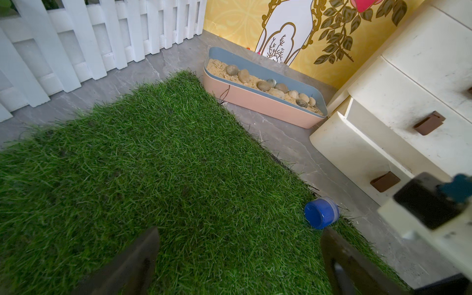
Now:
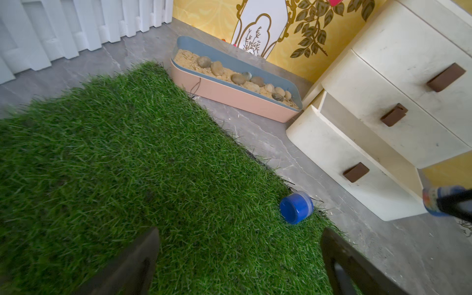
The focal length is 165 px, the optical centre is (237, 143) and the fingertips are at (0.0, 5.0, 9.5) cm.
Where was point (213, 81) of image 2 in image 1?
[241, 88]
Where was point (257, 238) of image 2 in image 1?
[282, 238]
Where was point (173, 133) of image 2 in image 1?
[205, 136]
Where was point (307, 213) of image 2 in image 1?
[332, 219]
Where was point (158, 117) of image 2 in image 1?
[192, 121]
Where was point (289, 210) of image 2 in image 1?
[314, 214]
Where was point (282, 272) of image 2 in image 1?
[307, 274]
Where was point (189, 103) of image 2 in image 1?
[218, 108]
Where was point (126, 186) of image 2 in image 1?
[167, 181]
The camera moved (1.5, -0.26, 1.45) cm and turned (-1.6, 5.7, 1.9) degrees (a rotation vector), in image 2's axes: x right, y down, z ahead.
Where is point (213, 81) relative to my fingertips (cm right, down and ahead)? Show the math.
Match in image 1: (241, 88)
Lens distortion: small
Corrected for the turn = (241, 88) rotated by (1.6, -5.7, -1.9) degrees = (223, 83)
Parallax in x = 223 - 213 = 10 px
Pixels from centre = 223 - 237 = -14 px
Depth = (focal length * move right - pixels from centre * move ahead) / parallax = (165 * 1.5 - (-14) * 1.45) / 10 = (247.5 - (-20.3)) / 10 = 267.8 / 10 = 26.8 cm
Right of the camera ~ -3.9 cm
Down from the camera ~ -9.3 cm
From the fingertips = (right, down, depth) - fingertips = (-3.9, -9.3, 26.8) - (0.0, 5.0, 9.5) = (-3.9, -14.3, 17.3) cm
If I closed now, would that point be between the fingertips? no
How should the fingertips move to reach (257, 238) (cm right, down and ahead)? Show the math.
Match in image 1: (282, 238)
Lens distortion: small
Corrected for the turn = (282, 238) rotated by (1.6, -5.7, -1.9) degrees = (267, 229)
Parallax in x = 267 - 257 = 10 px
Pixels from centre = 267 - 237 = 30 px
Depth = (focal length * move right - pixels from centre * move ahead) / parallax = (165 * 1.5 - 30 * 1.45) / 10 = (247.5 - 43.5) / 10 = 204 / 10 = 20.4 cm
Right of the camera ~ 2.4 cm
Down from the camera ~ 11.0 cm
From the fingertips = (right, down, depth) - fingertips = (2.4, 11.0, 20.4) - (0.0, 5.0, 9.5) = (2.4, 6.0, 10.9) cm
If I closed now, would that point be between the fingertips? no
